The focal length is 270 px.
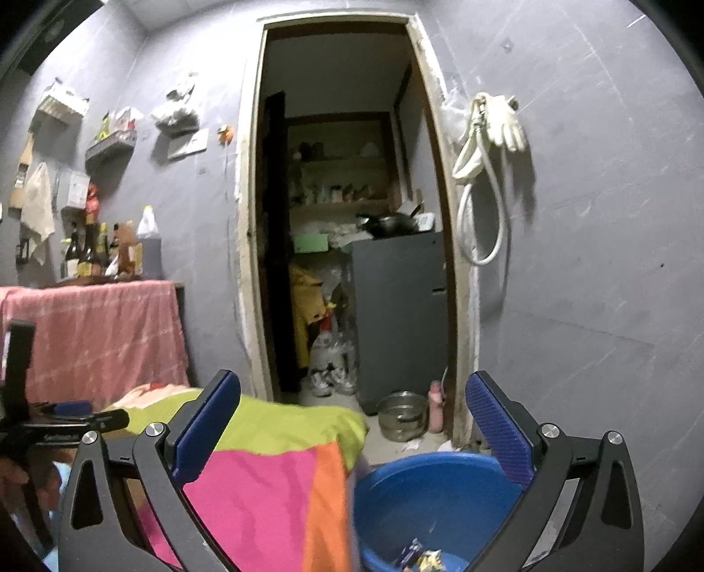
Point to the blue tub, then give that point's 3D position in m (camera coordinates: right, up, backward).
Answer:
[436,502], at (0.153, -0.368, -0.354)

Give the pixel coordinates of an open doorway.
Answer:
(352,220)

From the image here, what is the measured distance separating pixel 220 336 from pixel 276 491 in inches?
26.67

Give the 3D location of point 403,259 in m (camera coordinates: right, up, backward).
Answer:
(0.236, 0.149, -1.167)

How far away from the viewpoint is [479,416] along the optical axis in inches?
3.73

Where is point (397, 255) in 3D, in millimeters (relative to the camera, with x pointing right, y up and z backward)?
(210, 164, -1163)

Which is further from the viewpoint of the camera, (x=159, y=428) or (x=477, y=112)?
(x=477, y=112)

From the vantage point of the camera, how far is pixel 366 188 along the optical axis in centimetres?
201.2

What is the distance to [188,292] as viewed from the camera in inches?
30.34

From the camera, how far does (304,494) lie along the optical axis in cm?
20.0

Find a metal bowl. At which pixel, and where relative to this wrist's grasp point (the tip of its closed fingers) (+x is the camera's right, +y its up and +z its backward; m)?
(403, 416), offset (0.214, -0.455, -0.862)

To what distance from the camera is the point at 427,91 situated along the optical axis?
2.609 ft

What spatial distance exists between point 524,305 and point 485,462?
512 mm

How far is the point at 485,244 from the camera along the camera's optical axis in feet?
2.579

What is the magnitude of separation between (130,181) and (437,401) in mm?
1514

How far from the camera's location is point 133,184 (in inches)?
28.58

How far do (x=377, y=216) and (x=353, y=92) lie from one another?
1156 mm

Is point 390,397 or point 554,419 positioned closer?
point 554,419

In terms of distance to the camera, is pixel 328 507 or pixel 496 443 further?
pixel 328 507

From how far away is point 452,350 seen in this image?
912mm
